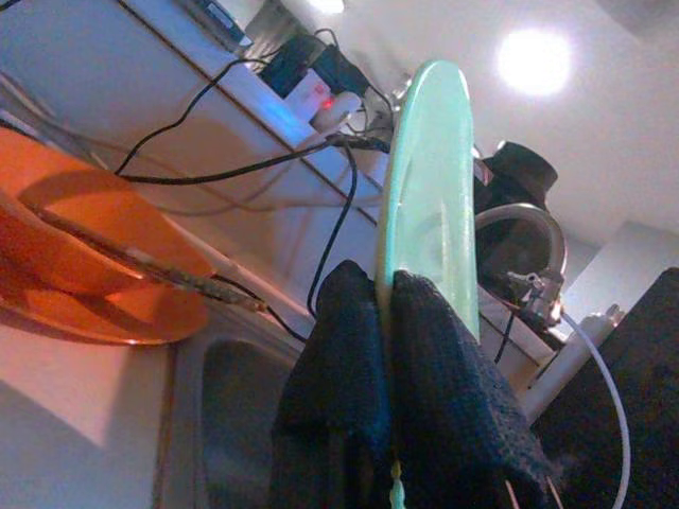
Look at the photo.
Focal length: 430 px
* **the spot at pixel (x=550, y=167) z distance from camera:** 75.2 cm
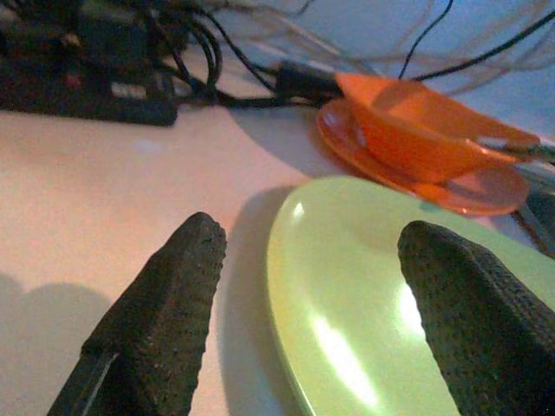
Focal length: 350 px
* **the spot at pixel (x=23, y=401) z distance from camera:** 11.7 cm
